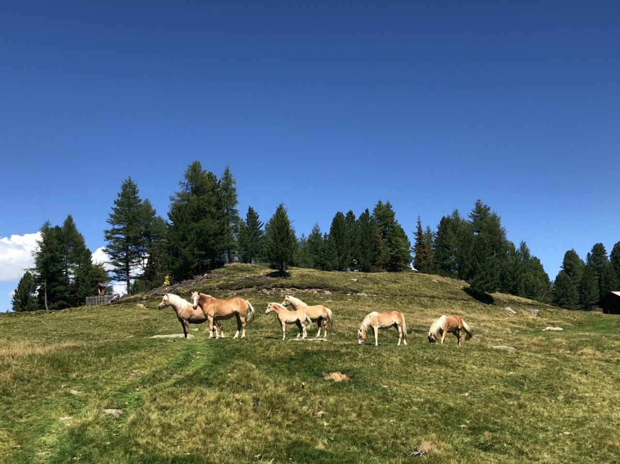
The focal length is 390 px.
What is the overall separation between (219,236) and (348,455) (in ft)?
233

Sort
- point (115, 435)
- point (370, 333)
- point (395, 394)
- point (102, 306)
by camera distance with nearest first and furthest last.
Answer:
point (115, 435), point (395, 394), point (370, 333), point (102, 306)

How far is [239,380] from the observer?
15.3m

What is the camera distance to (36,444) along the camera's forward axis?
9.65 meters

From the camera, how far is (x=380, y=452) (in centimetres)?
1111

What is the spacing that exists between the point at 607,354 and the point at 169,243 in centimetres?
6233

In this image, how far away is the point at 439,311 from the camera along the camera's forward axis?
171 ft

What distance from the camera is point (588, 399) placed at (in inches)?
645

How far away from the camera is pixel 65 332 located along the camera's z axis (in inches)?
1347

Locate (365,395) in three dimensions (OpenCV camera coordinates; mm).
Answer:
(2143, 6335, 14984)

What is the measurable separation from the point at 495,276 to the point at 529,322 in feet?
71.8

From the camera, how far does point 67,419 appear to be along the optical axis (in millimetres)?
11031

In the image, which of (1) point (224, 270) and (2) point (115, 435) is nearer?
(2) point (115, 435)

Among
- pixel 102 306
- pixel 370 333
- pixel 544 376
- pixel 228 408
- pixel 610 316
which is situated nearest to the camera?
pixel 228 408

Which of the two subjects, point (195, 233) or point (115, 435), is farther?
point (195, 233)

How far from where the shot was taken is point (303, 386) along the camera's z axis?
1538 centimetres

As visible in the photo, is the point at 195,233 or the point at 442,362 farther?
the point at 195,233

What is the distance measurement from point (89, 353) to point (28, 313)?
149 ft

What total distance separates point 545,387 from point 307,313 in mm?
13042

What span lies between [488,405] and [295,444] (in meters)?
8.20

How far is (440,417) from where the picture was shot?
13.6 m

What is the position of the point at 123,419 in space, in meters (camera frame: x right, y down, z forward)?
(-5.53, 5.56, 11.49)

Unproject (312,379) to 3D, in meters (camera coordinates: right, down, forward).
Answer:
(0.11, 6.18, 16.25)
